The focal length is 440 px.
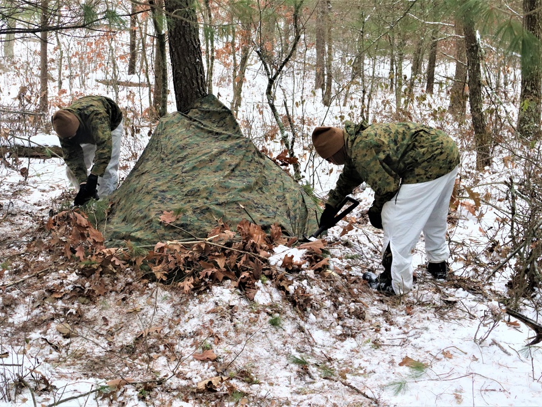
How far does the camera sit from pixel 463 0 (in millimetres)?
3796

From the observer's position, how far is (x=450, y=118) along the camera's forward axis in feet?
32.9

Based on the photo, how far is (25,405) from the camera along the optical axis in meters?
2.19

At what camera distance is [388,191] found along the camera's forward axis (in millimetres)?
3252

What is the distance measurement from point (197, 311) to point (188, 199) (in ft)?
4.02

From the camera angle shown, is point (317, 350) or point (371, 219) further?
point (371, 219)

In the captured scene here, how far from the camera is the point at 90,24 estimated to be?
3.25m

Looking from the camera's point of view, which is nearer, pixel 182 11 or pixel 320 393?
pixel 320 393

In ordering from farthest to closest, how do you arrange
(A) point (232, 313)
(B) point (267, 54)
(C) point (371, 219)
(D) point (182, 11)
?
(B) point (267, 54) > (D) point (182, 11) > (C) point (371, 219) > (A) point (232, 313)

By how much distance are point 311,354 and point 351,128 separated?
5.42 ft

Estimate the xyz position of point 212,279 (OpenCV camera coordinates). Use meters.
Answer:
(-0.43, 0.56, 3.29)

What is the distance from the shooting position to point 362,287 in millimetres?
3548

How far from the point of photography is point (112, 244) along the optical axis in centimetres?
377

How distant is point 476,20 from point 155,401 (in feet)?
12.6

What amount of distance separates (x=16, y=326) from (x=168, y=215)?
1348 mm

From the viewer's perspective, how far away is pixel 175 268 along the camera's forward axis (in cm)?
337

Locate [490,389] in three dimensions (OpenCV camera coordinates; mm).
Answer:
(1180, 999, 2374)

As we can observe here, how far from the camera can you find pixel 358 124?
335 centimetres

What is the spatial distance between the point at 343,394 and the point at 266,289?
1001 millimetres

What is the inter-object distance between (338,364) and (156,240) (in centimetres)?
177

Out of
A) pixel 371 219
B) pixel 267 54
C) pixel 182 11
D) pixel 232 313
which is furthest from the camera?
pixel 267 54

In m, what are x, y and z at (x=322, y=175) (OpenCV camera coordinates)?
(0.80, -0.44, 6.95)
